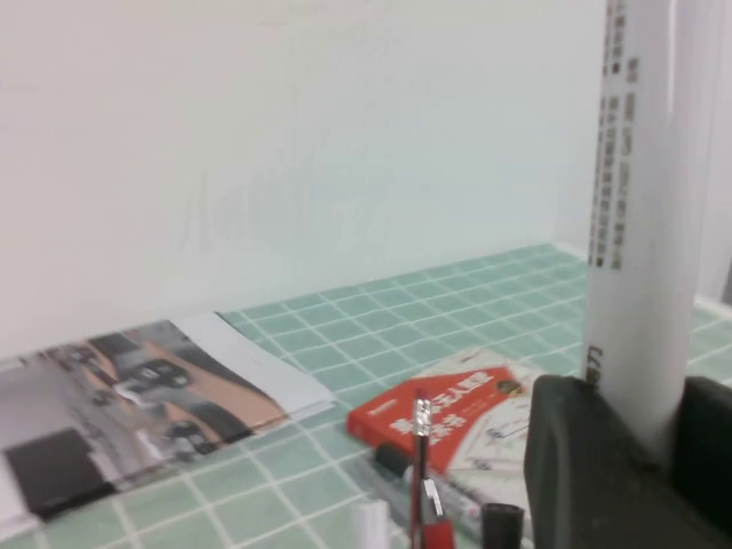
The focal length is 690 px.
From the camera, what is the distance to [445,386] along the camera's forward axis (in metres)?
0.559

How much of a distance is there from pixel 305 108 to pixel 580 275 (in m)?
0.397

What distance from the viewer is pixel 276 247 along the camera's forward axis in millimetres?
695

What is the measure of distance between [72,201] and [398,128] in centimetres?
32.9

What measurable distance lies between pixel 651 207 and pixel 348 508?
1.238ft

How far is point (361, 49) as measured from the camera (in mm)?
664

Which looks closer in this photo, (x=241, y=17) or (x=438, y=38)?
(x=241, y=17)

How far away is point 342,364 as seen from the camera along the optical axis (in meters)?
0.607

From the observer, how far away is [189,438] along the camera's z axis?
0.485 metres

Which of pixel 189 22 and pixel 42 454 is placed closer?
pixel 42 454

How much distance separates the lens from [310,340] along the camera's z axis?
0.646 m

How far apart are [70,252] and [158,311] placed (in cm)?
10.1

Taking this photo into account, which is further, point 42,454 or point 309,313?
point 309,313

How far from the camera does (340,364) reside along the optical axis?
1.990 feet

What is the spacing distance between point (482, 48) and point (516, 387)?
380mm

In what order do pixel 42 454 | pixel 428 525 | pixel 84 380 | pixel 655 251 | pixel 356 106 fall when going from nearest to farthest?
pixel 655 251, pixel 428 525, pixel 42 454, pixel 84 380, pixel 356 106

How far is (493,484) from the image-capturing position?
44.9 cm

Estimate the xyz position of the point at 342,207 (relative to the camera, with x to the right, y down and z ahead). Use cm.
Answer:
(-1.7, -8.0, 72.2)

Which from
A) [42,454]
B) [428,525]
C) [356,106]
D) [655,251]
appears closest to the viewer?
[655,251]

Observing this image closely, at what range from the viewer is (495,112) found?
0.788m

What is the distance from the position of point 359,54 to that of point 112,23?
0.230 m

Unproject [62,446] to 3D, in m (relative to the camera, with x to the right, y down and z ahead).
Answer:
(-0.198, 0.109, 0.467)

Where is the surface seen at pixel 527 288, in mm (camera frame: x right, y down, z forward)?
(192, 6, 791)
